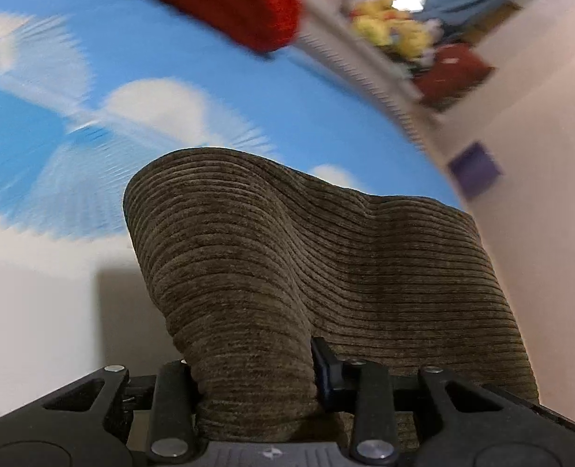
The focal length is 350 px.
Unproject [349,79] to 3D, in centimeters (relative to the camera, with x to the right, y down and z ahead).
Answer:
(22.1, -54.9, 114.8)

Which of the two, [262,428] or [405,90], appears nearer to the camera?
[262,428]

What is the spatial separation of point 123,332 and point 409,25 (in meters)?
1.561

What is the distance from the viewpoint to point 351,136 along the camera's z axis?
77.8 cm

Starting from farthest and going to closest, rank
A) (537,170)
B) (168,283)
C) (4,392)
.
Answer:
1. (537,170)
2. (4,392)
3. (168,283)

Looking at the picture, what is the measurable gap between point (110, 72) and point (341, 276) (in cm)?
37.2

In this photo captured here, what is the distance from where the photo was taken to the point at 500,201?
141.7 centimetres

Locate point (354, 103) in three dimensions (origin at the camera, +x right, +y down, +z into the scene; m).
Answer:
(0.200, -0.391, 0.993)

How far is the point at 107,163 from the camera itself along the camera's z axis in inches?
11.11

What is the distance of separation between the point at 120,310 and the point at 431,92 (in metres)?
1.583

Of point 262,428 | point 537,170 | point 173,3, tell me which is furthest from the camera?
point 537,170

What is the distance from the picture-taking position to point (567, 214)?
1141mm

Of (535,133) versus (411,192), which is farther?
(535,133)

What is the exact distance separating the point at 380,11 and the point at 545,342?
152.7cm

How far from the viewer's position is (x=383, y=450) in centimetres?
5.7

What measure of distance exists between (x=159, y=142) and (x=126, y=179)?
0.074 m

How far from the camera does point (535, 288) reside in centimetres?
118.3

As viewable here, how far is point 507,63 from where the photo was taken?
1300 millimetres

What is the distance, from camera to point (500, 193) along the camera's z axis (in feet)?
4.673

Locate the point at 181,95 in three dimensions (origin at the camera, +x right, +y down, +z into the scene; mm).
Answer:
(-137, -183, 422)

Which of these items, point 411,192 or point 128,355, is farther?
point 411,192

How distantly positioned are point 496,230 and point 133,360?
159.6 centimetres

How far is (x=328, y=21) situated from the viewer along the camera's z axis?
112.9 centimetres
